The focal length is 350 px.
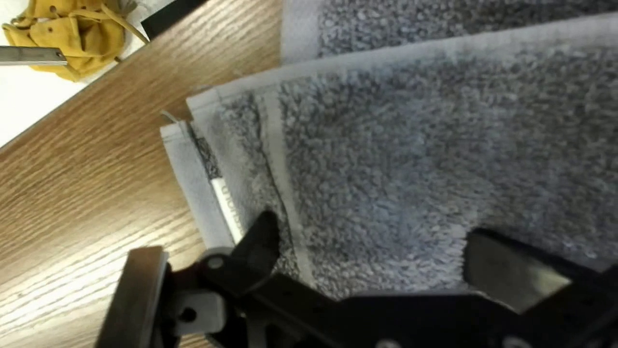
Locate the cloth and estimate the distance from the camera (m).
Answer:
[386, 144], 0.136 m

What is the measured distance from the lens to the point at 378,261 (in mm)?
150

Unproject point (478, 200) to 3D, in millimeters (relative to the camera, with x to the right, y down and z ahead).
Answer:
(65, 10, 137)

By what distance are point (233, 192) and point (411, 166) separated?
0.250 feet

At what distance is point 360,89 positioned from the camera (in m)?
0.133

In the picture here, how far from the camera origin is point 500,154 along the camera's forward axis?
13.2 centimetres

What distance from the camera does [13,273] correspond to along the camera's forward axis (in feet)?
0.696

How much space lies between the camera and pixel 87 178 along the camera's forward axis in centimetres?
17.7

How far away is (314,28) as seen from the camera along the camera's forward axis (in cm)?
13.5

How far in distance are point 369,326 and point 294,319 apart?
2.0cm

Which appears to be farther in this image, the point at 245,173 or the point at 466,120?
the point at 245,173

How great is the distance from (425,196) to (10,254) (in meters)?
0.233

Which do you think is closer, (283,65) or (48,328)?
(283,65)

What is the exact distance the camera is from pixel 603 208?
12.8 centimetres

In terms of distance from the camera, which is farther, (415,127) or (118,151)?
(118,151)

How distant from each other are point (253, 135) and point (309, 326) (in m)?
0.084

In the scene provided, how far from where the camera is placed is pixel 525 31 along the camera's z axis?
4.73 inches

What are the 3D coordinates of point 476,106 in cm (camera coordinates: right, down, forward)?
(6.0, -2.5, 12.9)
